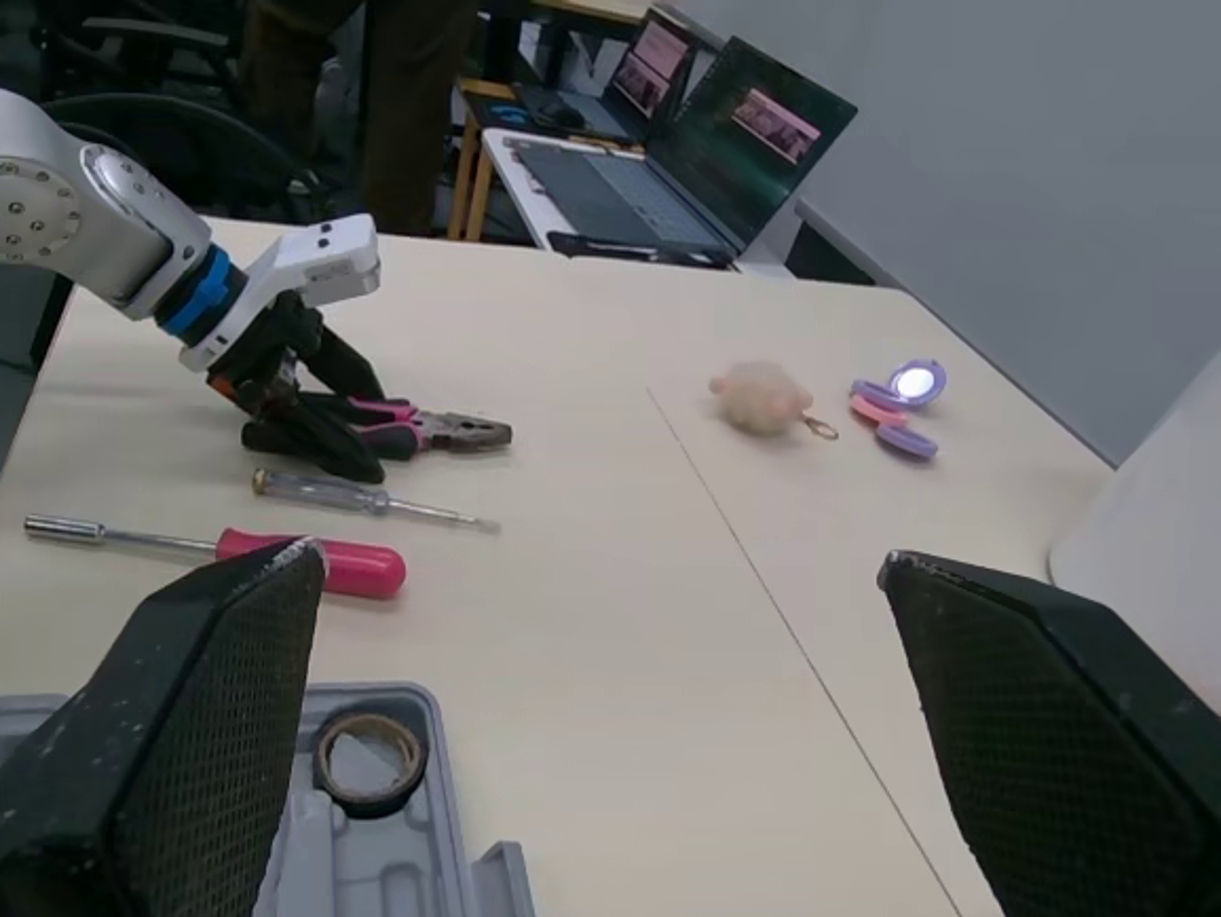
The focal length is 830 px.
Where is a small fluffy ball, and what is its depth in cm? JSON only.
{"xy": [769, 394], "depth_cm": 53.9}
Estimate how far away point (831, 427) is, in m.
0.62
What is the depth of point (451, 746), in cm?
33.6
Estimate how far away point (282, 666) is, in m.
0.09
